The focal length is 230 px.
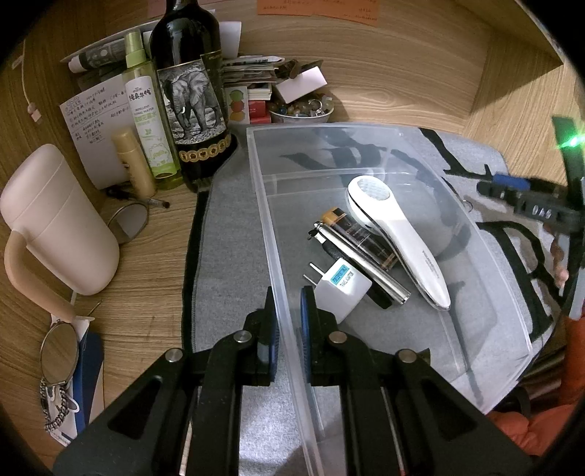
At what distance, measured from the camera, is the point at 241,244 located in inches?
7.98

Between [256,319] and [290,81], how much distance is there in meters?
0.313

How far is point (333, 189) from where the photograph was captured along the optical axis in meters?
0.248

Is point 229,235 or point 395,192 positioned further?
point 395,192

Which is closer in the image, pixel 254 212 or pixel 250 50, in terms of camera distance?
pixel 254 212

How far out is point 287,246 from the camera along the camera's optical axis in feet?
0.669

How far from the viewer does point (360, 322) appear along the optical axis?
0.163m

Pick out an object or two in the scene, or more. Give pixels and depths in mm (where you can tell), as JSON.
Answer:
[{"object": "white jug", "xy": [62, 223]}, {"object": "small beige tube", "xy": [134, 161], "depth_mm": 211}, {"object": "clear plastic bin", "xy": [486, 256]}, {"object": "dark battery", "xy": [360, 234], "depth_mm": 194}, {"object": "green spray bottle", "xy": [150, 121], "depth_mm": 190}, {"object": "silver pen-like tube", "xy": [366, 264], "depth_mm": 175}]

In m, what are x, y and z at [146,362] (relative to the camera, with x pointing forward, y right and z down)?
(0.141, -0.127, 0.108)

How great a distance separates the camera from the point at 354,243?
0.188 m

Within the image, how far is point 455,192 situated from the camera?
0.885ft

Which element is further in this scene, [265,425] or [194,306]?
[194,306]

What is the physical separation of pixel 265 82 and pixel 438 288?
30.0cm

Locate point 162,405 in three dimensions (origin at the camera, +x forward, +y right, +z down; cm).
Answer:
(4.2, -3.7, 4.8)

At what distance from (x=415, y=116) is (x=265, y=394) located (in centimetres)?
56.2

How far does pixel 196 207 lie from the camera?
0.792 ft

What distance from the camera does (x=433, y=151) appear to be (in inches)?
13.14

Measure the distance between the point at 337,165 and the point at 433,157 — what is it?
22.3 cm
